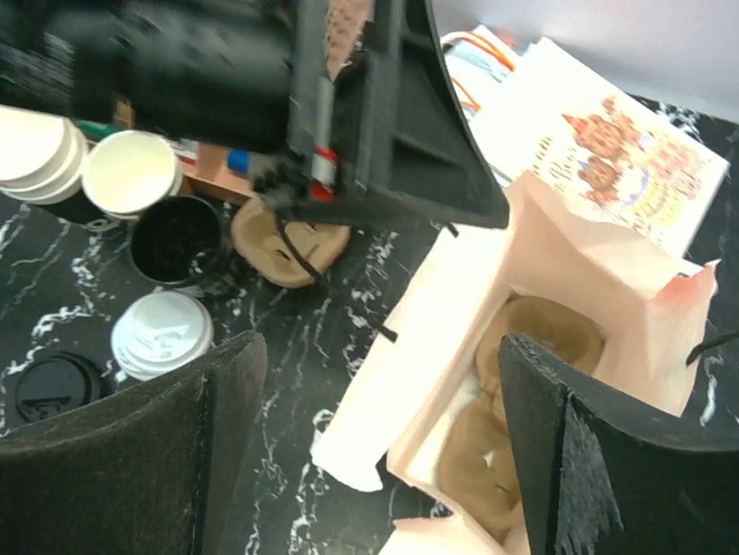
**Question:** Work out whether point column 562, row 463 or point column 430, row 164 is the more distant one.
a. point column 562, row 463 b. point column 430, row 164
**Answer:** b

**Question:** How distant is point column 714, row 132 from point column 418, row 473?
a. 5689 mm b. 2605 mm c. 1193 mm d. 546 mm
**Answer:** d

**Question:** Give me the difference in range between point column 418, row 473 and point column 692, row 435, the first being farther.
a. 388 mm b. 623 mm
**Answer:** a

**Question:** Which of these is closer to the viewer: point column 498, row 483 or point column 691, row 235?
a. point column 691, row 235 b. point column 498, row 483
**Answer:** b

**Question:** Give me the depth of point column 714, row 132.
a. 594 mm b. 1236 mm c. 2575 mm d. 285 mm
**Answer:** a

**Question:** What is the true 3D distance from point column 692, row 435 to point column 430, row 164?
a. 151 mm b. 274 mm
**Answer:** a

